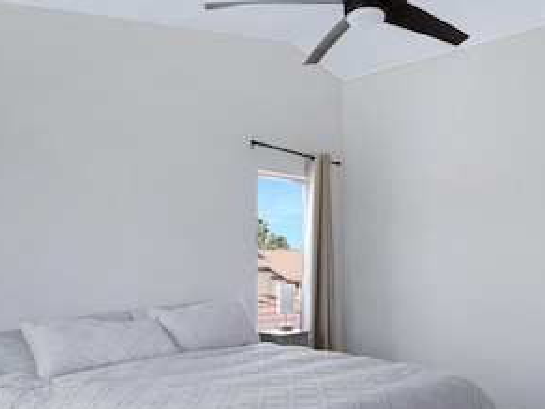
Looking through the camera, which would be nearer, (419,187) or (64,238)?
(64,238)

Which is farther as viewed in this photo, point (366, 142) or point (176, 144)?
point (366, 142)

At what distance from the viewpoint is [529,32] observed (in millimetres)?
4255

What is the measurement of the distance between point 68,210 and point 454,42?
95.9 inches

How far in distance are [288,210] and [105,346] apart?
2.43 metres

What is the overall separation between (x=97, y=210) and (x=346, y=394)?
2.12 meters

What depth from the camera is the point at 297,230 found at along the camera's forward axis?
5.12m

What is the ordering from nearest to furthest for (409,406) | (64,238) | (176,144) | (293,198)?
1. (409,406)
2. (64,238)
3. (176,144)
4. (293,198)

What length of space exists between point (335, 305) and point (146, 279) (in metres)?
1.87

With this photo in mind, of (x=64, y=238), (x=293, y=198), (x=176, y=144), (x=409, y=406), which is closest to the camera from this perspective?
(x=409, y=406)

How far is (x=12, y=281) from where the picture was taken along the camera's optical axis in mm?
3210

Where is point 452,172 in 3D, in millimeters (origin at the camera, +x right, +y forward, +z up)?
(1504, 4626, 249)

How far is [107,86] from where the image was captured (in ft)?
12.4

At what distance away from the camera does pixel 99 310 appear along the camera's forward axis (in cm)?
356

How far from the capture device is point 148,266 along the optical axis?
3858 millimetres

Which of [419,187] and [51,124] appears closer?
[51,124]

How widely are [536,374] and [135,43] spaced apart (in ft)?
12.3

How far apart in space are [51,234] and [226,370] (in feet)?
4.68

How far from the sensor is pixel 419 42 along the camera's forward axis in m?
4.73

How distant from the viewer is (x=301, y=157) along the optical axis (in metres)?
5.06

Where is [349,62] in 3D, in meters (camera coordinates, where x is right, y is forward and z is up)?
(0.73, 5.30, 1.29)

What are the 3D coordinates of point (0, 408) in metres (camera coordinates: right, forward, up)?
(-1.27, 2.54, -0.96)

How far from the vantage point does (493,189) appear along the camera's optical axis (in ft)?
14.3
